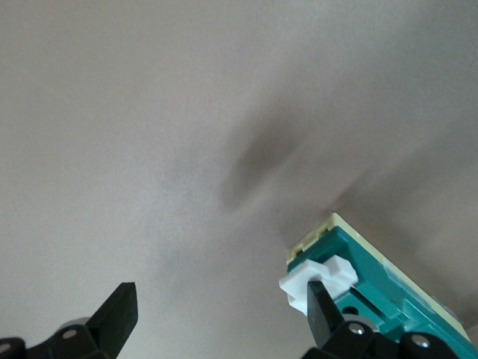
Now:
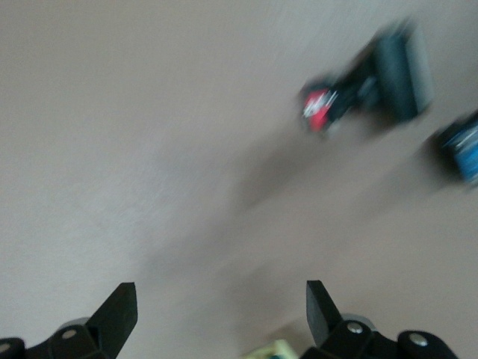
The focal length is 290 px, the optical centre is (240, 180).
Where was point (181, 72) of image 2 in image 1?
out of view
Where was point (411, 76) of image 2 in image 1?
out of view
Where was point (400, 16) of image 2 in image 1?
out of view
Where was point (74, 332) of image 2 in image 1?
on the gripper
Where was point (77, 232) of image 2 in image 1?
[64, 130]
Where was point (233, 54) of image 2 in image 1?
out of view
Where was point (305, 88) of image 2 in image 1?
out of view
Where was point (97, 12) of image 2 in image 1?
out of view
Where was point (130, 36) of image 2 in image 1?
out of view
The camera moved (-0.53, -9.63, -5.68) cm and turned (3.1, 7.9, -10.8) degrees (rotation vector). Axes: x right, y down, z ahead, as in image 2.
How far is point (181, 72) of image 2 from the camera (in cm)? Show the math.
In image 1: out of view, so can't triangulate
Depth by eye ≈ 19.7 cm
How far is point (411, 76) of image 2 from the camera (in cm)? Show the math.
In image 1: out of view, so can't triangulate
Depth by eye ≈ 14.9 cm
